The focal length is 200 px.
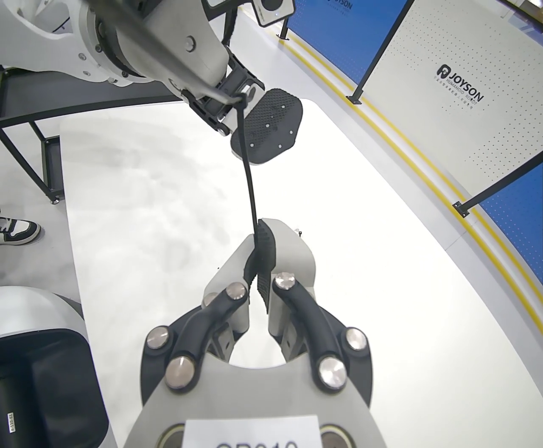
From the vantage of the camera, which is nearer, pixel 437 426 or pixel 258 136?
pixel 258 136

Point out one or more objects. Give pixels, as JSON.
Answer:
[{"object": "strap", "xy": [250, 177]}]

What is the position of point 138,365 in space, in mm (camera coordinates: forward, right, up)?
(201, -128, -148)

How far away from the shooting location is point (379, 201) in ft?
1.386

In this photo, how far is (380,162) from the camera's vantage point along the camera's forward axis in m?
1.420

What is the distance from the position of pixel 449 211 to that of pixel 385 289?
59.83 inches

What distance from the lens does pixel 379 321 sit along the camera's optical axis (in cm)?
29.4

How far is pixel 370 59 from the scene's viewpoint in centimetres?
144.1

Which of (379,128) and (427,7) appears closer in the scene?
(427,7)

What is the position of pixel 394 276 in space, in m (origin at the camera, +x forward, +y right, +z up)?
(0.340, 0.215, -0.098)

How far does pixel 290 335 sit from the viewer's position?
0.076 metres

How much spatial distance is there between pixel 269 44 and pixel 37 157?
6.515 ft

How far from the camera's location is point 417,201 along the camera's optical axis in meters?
1.330

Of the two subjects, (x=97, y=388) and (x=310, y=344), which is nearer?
(x=310, y=344)

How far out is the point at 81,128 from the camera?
32.7 cm

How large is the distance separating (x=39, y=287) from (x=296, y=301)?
2.976 ft

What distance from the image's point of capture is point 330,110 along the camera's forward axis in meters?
1.569

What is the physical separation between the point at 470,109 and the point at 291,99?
5.388 ft
